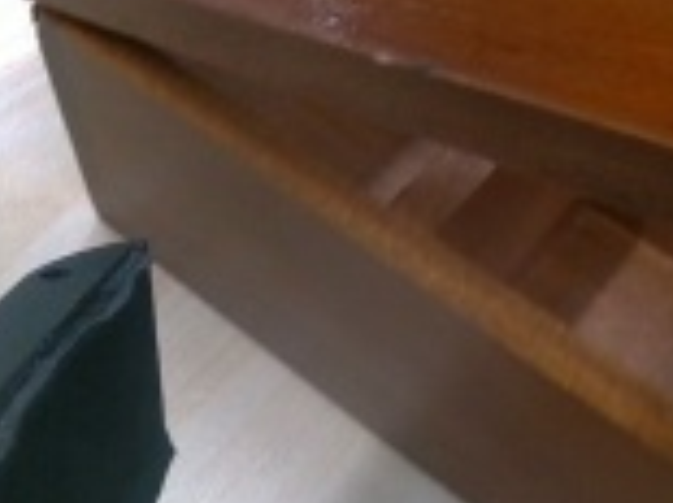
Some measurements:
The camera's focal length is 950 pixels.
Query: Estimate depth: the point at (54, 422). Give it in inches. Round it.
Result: 3 inches
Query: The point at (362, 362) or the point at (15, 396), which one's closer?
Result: The point at (15, 396)
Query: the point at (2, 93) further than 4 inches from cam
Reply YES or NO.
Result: YES
